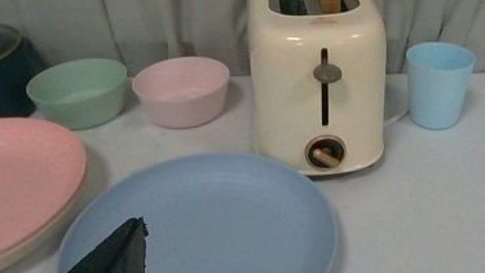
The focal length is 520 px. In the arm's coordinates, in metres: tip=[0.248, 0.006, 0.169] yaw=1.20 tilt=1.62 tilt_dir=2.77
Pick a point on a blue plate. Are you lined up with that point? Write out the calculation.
Blue plate: pixel (217, 246)
Where the gripper would land if lowered vertically: below the picture
Offset right in the picture ≈ -0.080 m
Offset up in the picture ≈ 0.259 m
Picture right, in the arm's axes = (cos(yaw), sin(yaw)) = (cos(1.20), sin(1.20)) = (0.362, 0.932)
Picture up, in the arm's axes = (-sin(yaw), cos(yaw)) = (-0.932, 0.362)
Move = offset right × picture right + offset up × picture up = -0.080 × (0.362, 0.932) + 0.259 × (-0.932, 0.362) = (-0.270, 0.019) m
New position = tip + move = (0.248, 0.006) + (-0.270, 0.019) = (-0.022, 0.025) m
Distance to move = √((-0.270)² + 0.019²) = 0.271 m
Lined up (within 0.02 m)? 0.271 ≥ 0.02, so no
